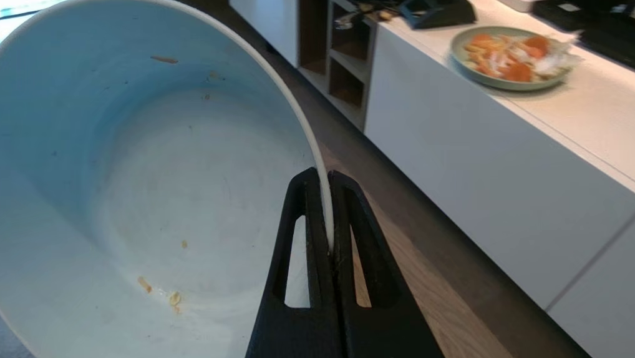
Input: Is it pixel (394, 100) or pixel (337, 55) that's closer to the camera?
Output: pixel (394, 100)
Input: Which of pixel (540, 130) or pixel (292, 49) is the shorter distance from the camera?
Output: pixel (540, 130)
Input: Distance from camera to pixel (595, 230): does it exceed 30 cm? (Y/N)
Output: Y
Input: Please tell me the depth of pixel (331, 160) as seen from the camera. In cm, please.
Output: 117.1 cm
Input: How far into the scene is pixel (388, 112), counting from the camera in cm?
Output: 95.2 cm
